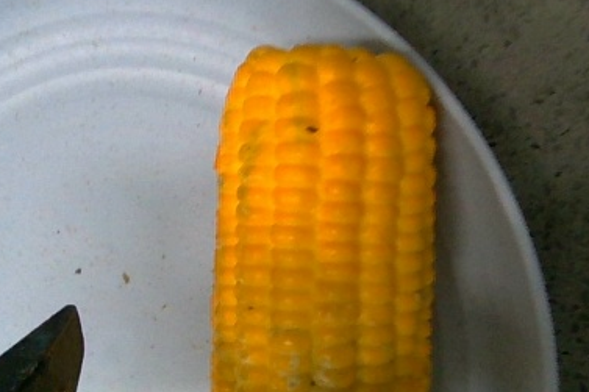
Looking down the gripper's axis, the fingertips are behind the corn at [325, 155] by 2.8 cm.
